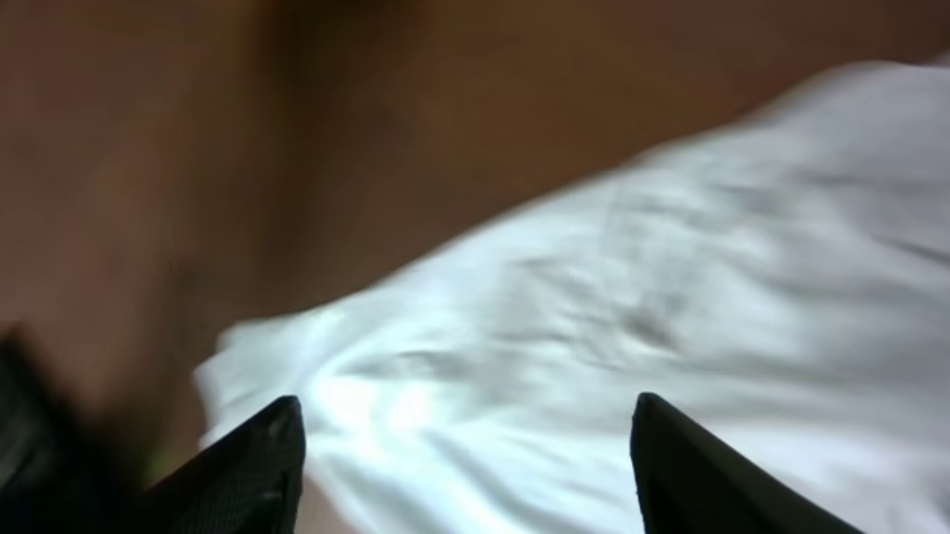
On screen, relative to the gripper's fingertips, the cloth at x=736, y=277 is higher.
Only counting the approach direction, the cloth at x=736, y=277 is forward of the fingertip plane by 18.2 cm.
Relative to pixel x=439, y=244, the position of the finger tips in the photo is lower.
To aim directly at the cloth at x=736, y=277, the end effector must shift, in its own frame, down.
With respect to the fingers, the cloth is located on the right.
